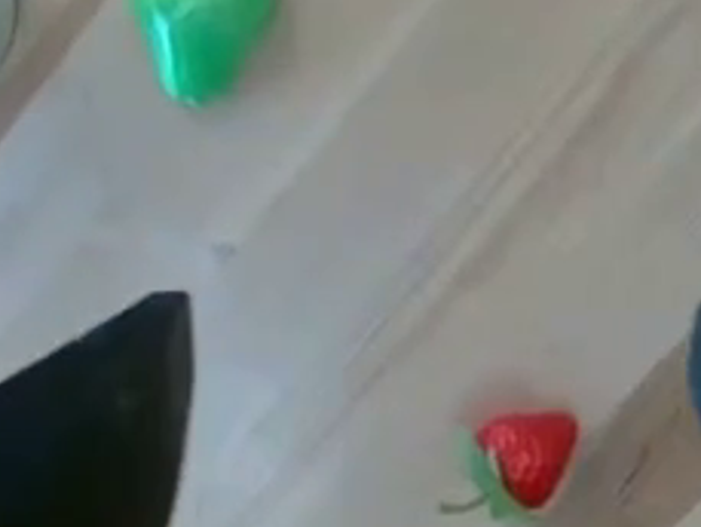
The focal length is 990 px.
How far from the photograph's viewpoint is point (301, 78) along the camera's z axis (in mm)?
331

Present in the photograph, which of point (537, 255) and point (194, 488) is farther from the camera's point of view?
point (194, 488)

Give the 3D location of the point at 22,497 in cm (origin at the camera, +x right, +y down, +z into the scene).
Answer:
(-2.2, 1.5, 6.7)

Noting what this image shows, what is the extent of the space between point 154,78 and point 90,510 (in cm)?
27.5

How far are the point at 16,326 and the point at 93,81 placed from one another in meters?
0.095

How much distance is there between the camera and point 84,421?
3.04 inches

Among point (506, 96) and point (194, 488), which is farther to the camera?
point (194, 488)

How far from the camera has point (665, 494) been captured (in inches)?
13.76

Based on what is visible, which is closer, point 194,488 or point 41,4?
point 41,4

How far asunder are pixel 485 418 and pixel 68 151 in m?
0.173

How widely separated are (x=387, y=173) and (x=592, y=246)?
7.3 cm

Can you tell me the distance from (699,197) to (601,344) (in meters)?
0.059

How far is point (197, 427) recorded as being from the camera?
366 mm

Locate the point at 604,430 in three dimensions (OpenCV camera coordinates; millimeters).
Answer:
(87, 57, 347)

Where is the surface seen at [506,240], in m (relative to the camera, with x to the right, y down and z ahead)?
(0.053, -0.008, 0.336)

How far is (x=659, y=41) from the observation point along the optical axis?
0.314 meters

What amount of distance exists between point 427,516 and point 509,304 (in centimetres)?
8.4

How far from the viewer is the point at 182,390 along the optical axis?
107 millimetres

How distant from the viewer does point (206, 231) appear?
1.142 feet

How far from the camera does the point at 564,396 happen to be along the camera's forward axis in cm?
34.6

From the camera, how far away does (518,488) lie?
0.326 m
